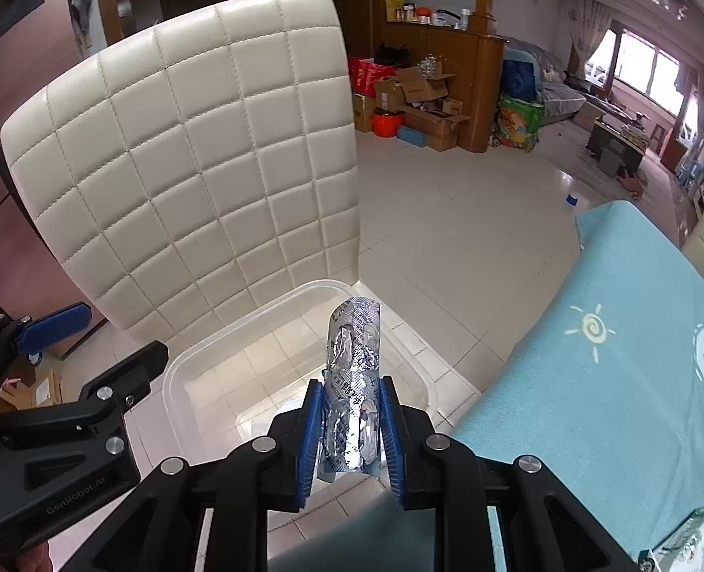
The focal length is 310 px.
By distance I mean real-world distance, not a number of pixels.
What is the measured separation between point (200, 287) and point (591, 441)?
1.410 ft

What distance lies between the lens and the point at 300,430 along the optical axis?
0.264 ft

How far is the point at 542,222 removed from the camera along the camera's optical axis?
1408 mm

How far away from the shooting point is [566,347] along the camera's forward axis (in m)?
0.156

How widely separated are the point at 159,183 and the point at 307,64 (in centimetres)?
20.1

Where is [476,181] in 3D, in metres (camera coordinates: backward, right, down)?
(-1.632, 0.736, -0.632)

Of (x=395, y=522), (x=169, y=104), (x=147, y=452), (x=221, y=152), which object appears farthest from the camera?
(x=147, y=452)

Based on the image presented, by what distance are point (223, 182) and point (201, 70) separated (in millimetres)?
133

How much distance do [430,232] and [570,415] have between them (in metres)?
1.283

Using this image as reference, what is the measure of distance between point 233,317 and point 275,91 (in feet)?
1.066

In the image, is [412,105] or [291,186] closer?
[291,186]

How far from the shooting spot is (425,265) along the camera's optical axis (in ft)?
4.028

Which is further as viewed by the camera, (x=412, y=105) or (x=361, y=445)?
(x=412, y=105)

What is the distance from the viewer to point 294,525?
1.055 ft

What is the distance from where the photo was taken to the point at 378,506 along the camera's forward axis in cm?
11.8

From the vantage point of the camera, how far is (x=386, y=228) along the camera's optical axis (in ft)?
4.502

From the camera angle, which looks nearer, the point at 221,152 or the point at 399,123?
the point at 221,152

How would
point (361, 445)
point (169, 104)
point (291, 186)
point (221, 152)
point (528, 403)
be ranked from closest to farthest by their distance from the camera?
point (361, 445)
point (528, 403)
point (169, 104)
point (221, 152)
point (291, 186)

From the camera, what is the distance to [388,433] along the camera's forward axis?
83 mm

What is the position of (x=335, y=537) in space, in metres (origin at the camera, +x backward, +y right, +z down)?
(-0.109, -0.008, 0.119)

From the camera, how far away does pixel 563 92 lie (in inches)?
98.49

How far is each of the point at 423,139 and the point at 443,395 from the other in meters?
1.867

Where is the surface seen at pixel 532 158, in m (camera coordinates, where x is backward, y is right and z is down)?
(-1.894, 1.370, -1.008)
